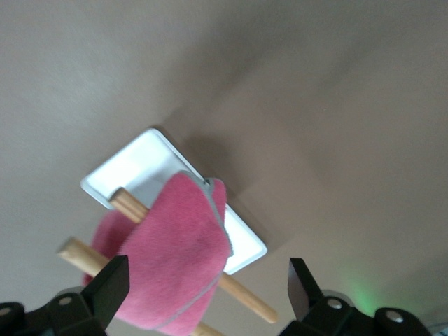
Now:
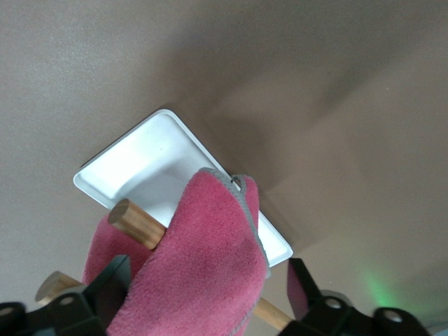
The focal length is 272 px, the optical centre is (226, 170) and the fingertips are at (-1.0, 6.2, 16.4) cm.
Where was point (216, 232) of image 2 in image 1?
[186, 213]
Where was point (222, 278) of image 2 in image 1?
[191, 248]
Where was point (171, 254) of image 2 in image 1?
[152, 225]
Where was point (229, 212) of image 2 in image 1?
[197, 200]
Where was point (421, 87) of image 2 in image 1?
[352, 108]
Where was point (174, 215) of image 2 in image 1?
[155, 200]
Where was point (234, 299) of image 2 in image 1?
[201, 266]
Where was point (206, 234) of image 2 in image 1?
[178, 214]
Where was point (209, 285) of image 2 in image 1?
[180, 251]
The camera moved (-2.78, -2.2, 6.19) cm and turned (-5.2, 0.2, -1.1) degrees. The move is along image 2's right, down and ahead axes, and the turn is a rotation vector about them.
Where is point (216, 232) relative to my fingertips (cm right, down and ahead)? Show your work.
Same point in image 1: (186, 213)
Lens distortion: small
With the camera's turn undone = (186, 213) rotated by (5.2, -0.2, 1.1) degrees = (185, 187)
Parallax in y = 187 - 232 = -45 px
Pixels from centre = 187 - 170 = 17 px
Depth = (focal length × move down - pixels from centre × move ahead) / parallax = (272 × (-2.2) - 17 × 6.19) / (-45) = (-598.4 - 105.23) / (-45) = -703.63 / (-45) = 15.6 cm
Right of the camera = (x - centre x) × depth / focal length = (216 - 226) × 15.6 / 272 = -0.6 cm
Down from the camera = (y - centre y) × depth / focal length = (232 - 170) × 15.6 / 272 = 3.6 cm
From the fingertips = (right, down, depth) - fingertips = (-0.6, 3.6, 15.6) - (-1.0, 6.2, 16.4) = (0.4, -2.6, -0.8) cm
Between the fingers? no
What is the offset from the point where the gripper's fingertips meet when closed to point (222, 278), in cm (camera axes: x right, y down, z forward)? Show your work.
Same point in image 1: (191, 248)
Lens distortion: small
With the camera's turn undone = (191, 248) rotated by (5.2, -0.2, 1.1) degrees = (190, 221)
Parallax in y = 221 - 278 = -57 px
Pixels from centre = 221 - 170 = 51 px
Depth = (focal length × move down - pixels from centre × move ahead) / parallax = (272 × (-2.2) - 51 × 6.19) / (-57) = (-598.4 - 315.69) / (-57) = -914.09 / (-57) = 16.0 cm
Right of the camera = (x - centre x) × depth / focal length = (222 - 226) × 16.0 / 272 = -0.2 cm
Down from the camera = (y - centre y) × depth / focal length = (278 - 170) × 16.0 / 272 = 6.4 cm
From the fingertips = (right, down, depth) - fingertips = (-0.2, 6.4, 16.0) - (-1.0, 6.2, 16.4) = (0.8, 0.2, -0.4) cm
Between the fingers? yes
